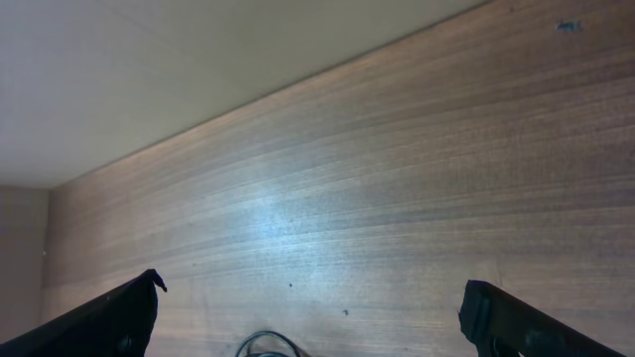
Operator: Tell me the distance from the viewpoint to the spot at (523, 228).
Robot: ~32.4 cm.
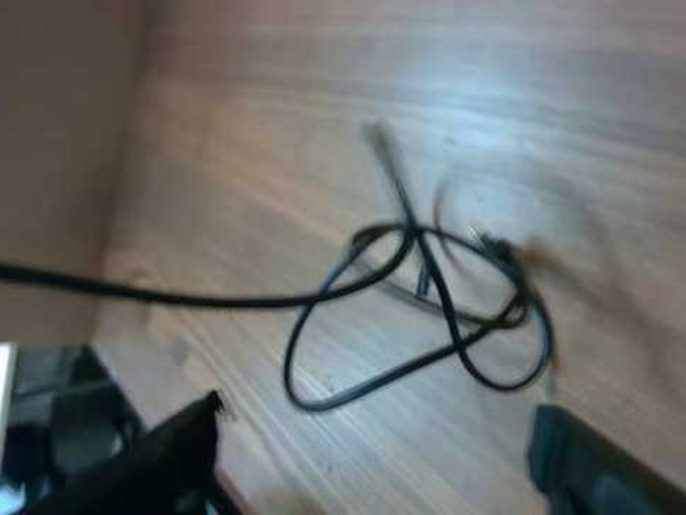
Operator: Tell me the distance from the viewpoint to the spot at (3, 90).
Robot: ~68.9 cm.
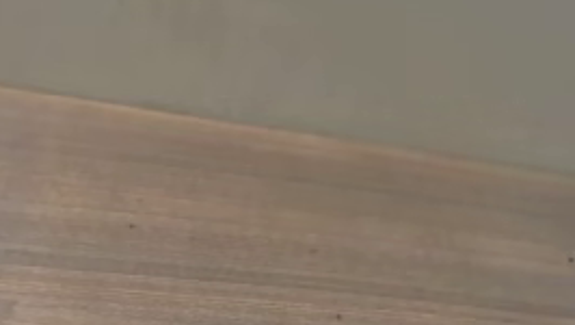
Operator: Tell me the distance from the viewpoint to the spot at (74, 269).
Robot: ~39.5 cm.
